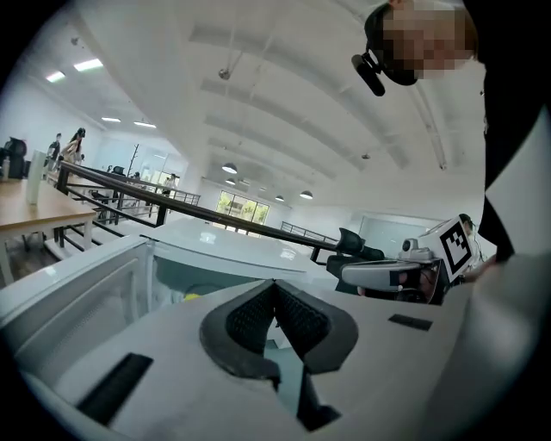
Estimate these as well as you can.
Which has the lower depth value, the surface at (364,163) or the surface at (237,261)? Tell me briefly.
It looks like the surface at (237,261) is nearer.
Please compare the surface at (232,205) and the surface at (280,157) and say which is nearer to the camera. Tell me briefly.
The surface at (280,157) is nearer.
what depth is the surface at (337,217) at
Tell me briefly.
The depth is 596 centimeters.
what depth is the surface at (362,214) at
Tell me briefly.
I'd estimate 567 centimeters.
